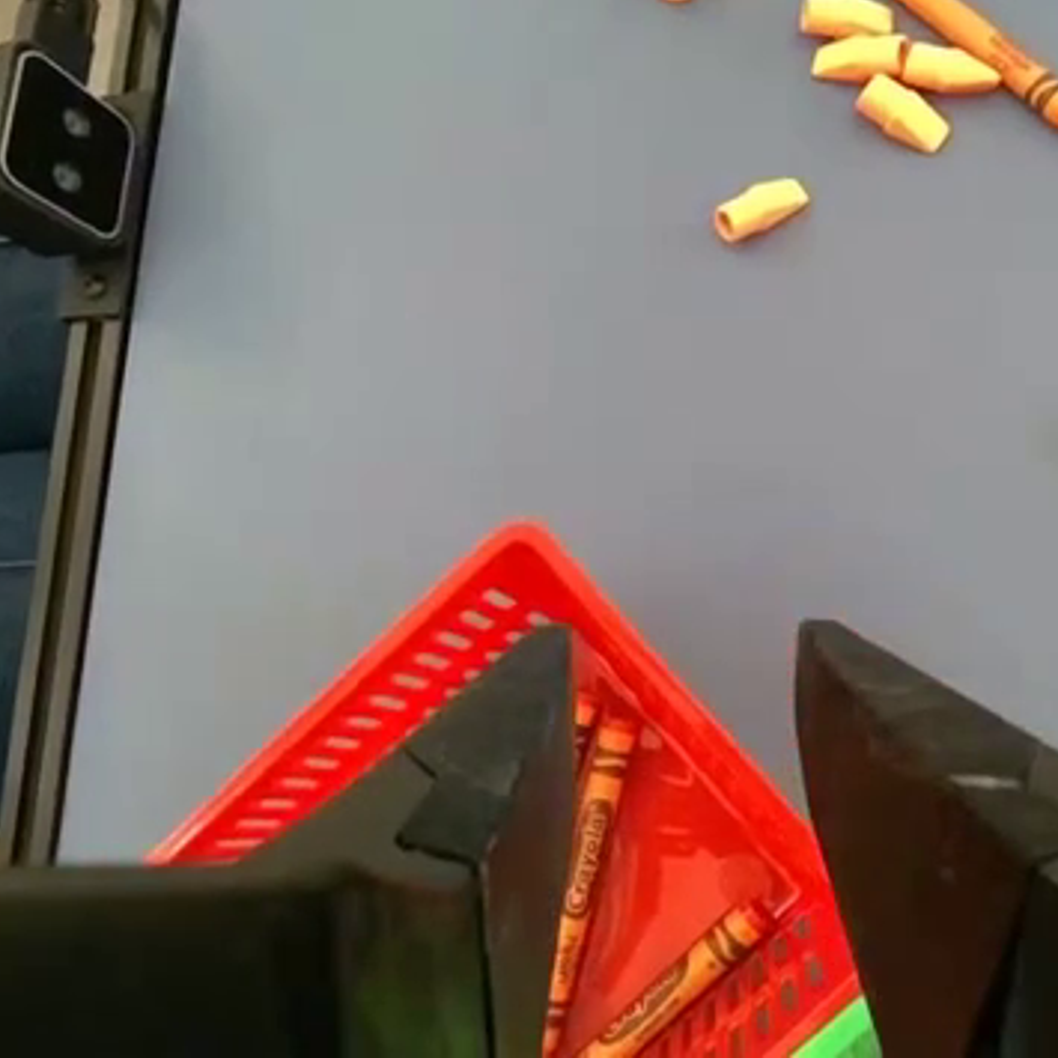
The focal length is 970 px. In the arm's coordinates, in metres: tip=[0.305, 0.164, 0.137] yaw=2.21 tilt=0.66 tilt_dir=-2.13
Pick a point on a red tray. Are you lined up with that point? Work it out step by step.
Red tray: pixel (710, 844)
Where the gripper would land if lowered straight down: (789, 722)
Gap right in the picture ≈ -0.020 m
Gap up in the picture ≈ -0.029 m
Picture right, in the arm's axes = (cos(yaw), sin(yaw)) = (cos(2.21), sin(2.21)) = (-0.597, 0.803)
Picture up, in the arm's axes = (-sin(yaw), cos(yaw)) = (-0.803, -0.597)
Move = gap right × picture right + gap up × picture up = -0.020 × (-0.597, 0.803) + (-0.029) × (-0.803, -0.597) = (0.035, 0.001) m
New position = tip + move = (0.305, 0.164) + (0.035, 0.001) = (0.340, 0.165) m
Length of the move = √(0.035² + 0.001²) = 0.035 m
Lined up (within 0.02 m)? 0.035 ≥ 0.02, so no
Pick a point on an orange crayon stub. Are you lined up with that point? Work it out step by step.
Orange crayon stub: pixel (731, 937)
Where the gripper would land if lowered straight down: (789, 722)
Gap right in the picture ≈ -0.015 m
Gap up in the picture ≈ -0.049 m
Picture right, in the arm's axes = (cos(yaw), sin(yaw)) = (cos(2.21), sin(2.21)) = (-0.597, 0.803)
Picture up, in the arm's axes = (-sin(yaw), cos(yaw)) = (-0.803, -0.597)
Move = gap right × picture right + gap up × picture up = -0.015 × (-0.597, 0.803) + (-0.049) × (-0.803, -0.597) = (0.048, 0.017) m
New position = tip + move = (0.305, 0.164) + (0.048, 0.017) = (0.353, 0.181) m
Length of the move = √(0.048² + 0.017²) = 0.051 m
Lined up (within 0.02 m)? 0.051 ≥ 0.02, so no
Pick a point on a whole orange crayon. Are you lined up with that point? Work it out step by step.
Whole orange crayon: pixel (1008, 64)
Where the gripper would land if lowered straight down: (789, 722)
Gap right in the picture ≈ 0.066 m
Gap up in the picture ≈ 0.169 m
Picture right, in the arm's axes = (cos(yaw), sin(yaw)) = (cos(2.21), sin(2.21)) = (-0.597, 0.803)
Picture up, in the arm's axes = (-sin(yaw), cos(yaw)) = (-0.803, -0.597)
Move = gap right × picture right + gap up × picture up = 0.066 × (-0.597, 0.803) + 0.169 × (-0.803, -0.597) = (-0.175, -0.048) m
New position = tip + move = (0.305, 0.164) + (-0.175, -0.048) = (0.130, 0.116) m
Length of the move = √((-0.175)² + (-0.048)²) = 0.181 m
Lined up (within 0.02 m)? 0.181 ≥ 0.02, so no
